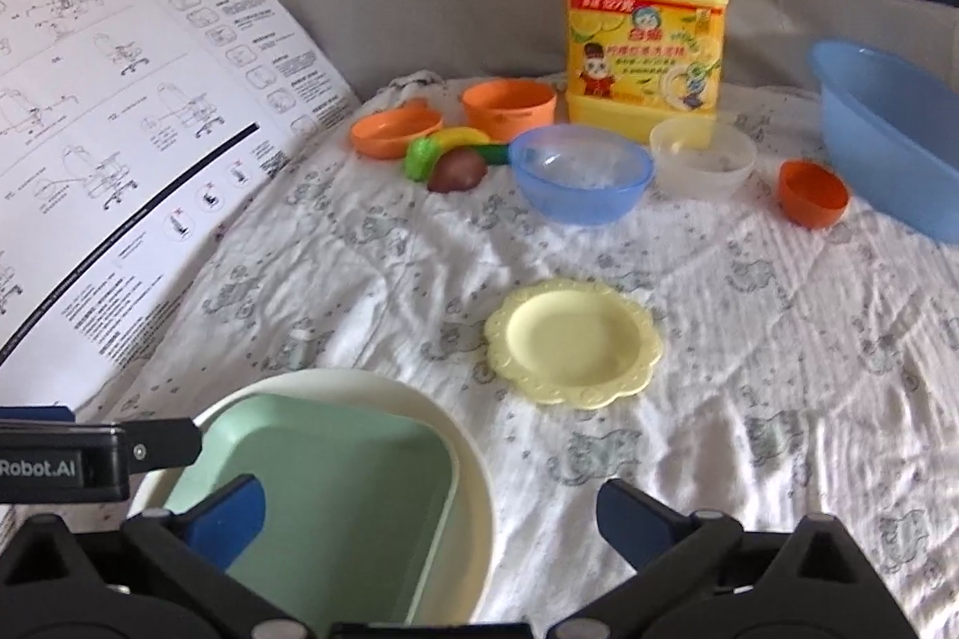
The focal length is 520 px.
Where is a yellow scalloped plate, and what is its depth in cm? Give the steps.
Position in the image: (581, 345)
Edges: (485, 335), (662, 353)
Size in pixels = sqrt((662 - 485)**2 + (353 - 335)**2) = 178 px
Actual size ~ 10.0 cm
Distance = focal length * actual size / size in pixels = 520 * 10.0 / 178 = 29.2 cm
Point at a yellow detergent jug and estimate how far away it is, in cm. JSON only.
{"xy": [646, 13], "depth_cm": 34.1}
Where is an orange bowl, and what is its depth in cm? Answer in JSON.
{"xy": [819, 205], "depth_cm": 32.5}
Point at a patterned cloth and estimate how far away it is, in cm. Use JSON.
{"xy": [804, 386], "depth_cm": 24.3}
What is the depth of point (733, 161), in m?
0.38
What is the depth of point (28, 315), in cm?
33.7
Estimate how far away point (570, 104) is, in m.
0.45
